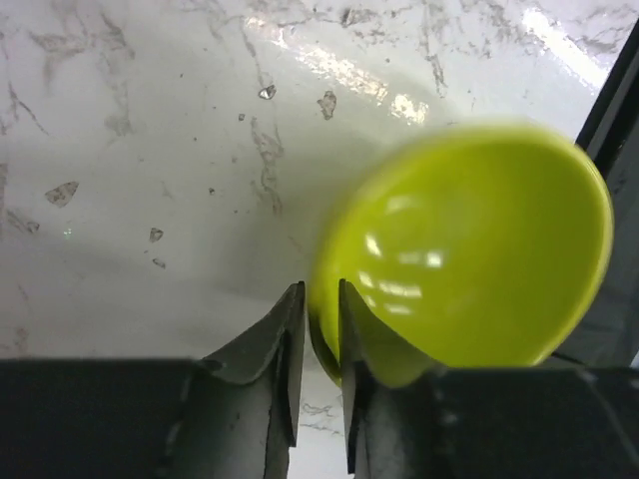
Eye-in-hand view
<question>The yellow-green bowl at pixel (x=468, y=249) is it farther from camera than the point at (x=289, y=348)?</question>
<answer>Yes</answer>
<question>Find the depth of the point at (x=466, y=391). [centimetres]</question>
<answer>About 3.3 centimeters</answer>
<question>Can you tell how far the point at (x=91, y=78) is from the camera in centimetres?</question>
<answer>About 13.0 centimeters</answer>
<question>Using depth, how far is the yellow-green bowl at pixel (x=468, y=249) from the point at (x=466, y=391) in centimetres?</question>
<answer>About 16.6 centimeters</answer>
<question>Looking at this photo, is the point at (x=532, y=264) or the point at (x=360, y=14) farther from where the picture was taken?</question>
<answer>The point at (x=532, y=264)</answer>
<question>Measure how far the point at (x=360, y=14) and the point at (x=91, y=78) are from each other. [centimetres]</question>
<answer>About 10.2 centimeters</answer>
